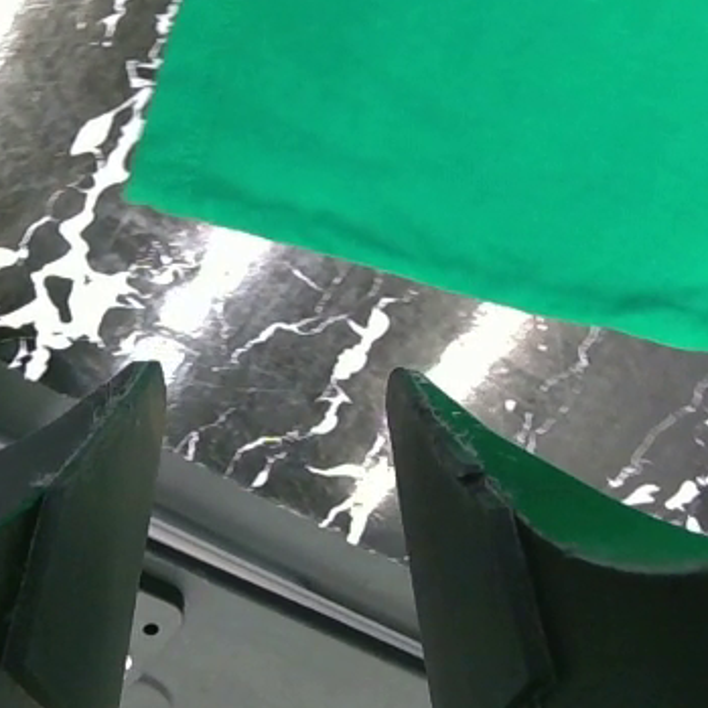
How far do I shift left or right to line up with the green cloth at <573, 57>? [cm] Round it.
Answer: 9 to the right
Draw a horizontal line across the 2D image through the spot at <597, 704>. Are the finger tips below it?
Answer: no
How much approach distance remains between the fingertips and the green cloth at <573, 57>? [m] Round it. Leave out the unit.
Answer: 0.13
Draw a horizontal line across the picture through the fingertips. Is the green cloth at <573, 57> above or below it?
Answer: above
